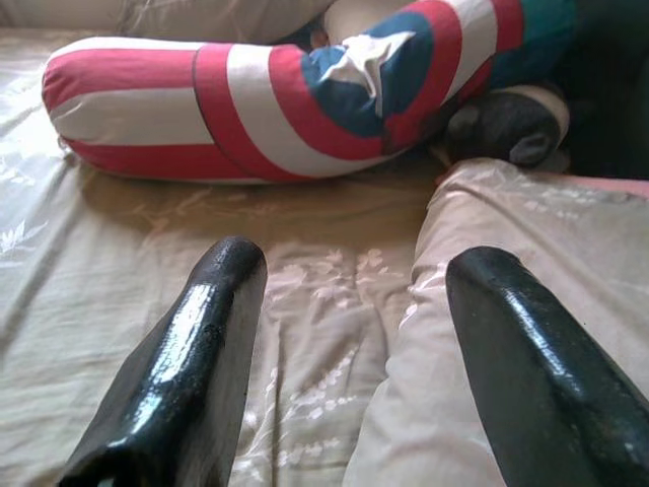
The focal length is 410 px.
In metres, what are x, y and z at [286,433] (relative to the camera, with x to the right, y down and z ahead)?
(-0.039, 0.185, 0.390)

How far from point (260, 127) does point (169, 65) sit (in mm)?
147

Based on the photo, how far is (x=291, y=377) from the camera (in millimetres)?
432

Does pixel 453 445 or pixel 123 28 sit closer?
pixel 453 445

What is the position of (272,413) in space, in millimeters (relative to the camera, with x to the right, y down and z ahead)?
(-55, 170, 402)

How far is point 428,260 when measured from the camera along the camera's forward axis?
1.605 feet

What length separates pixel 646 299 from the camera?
1.310 feet

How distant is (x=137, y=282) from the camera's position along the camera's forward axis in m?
0.507

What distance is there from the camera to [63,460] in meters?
0.354

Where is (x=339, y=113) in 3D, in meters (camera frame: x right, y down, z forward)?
(0.016, -0.180, 0.567)

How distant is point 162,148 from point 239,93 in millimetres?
133

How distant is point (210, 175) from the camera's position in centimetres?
60.3

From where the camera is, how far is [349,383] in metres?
0.434

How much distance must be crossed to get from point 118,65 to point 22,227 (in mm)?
258

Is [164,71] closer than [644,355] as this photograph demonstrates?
No

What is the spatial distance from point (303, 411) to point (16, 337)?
0.322m

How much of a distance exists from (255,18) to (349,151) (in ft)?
2.025

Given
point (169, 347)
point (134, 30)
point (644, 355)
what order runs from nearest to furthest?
1. point (169, 347)
2. point (644, 355)
3. point (134, 30)

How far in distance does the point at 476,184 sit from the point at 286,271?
0.932ft

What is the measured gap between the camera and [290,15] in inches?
39.60

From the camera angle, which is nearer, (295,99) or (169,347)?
(169,347)

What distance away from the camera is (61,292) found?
0.484 m

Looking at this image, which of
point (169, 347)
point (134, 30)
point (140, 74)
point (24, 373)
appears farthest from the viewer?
point (134, 30)
